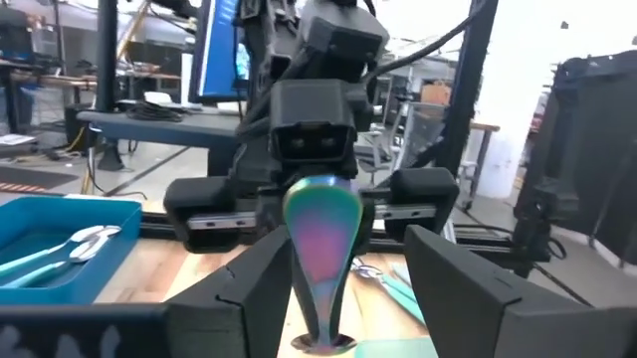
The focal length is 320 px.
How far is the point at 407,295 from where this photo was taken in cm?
48.8

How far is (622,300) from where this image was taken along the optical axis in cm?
226.5

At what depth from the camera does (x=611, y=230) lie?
285.8 centimetres

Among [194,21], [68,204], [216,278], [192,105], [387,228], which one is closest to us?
[216,278]

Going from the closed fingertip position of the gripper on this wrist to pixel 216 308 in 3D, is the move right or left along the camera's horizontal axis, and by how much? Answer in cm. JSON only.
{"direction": "left", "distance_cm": 2.7}

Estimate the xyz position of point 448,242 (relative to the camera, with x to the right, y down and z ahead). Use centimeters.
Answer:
(3.6, 1.7, 9.0)

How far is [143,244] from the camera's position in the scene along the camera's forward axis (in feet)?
1.811

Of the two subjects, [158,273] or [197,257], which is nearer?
[158,273]

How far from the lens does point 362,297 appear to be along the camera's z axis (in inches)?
19.13

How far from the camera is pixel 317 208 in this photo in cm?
14.6

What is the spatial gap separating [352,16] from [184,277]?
1.393 feet

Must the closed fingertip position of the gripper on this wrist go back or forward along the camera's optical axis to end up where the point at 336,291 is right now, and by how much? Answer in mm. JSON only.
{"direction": "forward", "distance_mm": 55}

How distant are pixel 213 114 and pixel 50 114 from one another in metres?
3.941

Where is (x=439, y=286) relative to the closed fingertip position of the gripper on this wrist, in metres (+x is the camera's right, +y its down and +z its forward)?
(0.020, 0.008, -0.028)

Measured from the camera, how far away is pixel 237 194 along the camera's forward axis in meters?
0.217

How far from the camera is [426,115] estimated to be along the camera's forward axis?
3.391 meters

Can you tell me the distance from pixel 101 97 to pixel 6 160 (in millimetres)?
3538

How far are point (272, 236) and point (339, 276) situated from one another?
0.257 feet

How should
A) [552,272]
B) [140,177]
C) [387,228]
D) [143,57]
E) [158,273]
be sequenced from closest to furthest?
1. [387,228]
2. [158,273]
3. [552,272]
4. [140,177]
5. [143,57]

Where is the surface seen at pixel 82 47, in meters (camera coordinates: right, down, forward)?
(-3.071, -1.729, 4.089)

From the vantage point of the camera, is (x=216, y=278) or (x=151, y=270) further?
(x=151, y=270)

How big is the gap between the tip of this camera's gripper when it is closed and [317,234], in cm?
4.3

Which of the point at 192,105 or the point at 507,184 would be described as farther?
the point at 507,184

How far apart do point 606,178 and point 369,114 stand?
3621mm

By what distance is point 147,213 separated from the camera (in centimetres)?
62.5

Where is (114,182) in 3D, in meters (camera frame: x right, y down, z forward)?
(-2.022, 0.006, 3.133)

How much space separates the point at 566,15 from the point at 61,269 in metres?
4.822
